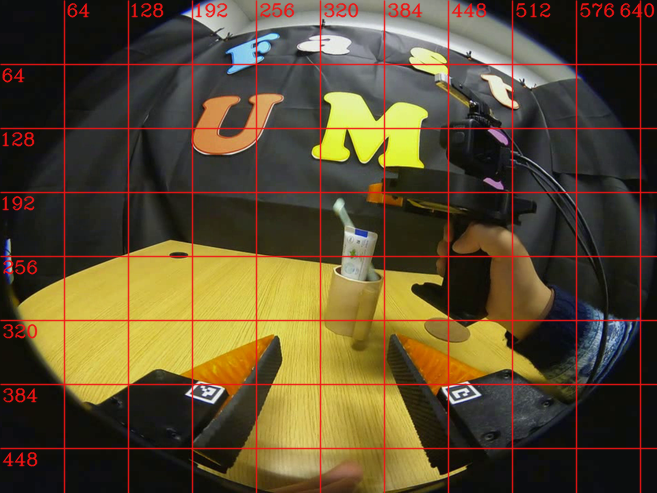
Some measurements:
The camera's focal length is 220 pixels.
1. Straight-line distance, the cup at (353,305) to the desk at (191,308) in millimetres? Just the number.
235
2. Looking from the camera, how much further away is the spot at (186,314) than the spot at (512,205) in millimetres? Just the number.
132
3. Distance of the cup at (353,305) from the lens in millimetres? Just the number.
270
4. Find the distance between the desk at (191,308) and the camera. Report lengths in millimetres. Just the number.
264
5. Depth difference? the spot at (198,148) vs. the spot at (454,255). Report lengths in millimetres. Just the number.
379
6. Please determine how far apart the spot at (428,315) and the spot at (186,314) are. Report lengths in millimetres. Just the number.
414
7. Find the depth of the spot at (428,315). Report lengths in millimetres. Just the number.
371
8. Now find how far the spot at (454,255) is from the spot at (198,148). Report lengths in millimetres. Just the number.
736
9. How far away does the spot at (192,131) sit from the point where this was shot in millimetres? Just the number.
524
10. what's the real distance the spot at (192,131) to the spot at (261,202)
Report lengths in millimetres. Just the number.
403
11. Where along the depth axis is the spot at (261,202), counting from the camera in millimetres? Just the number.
584
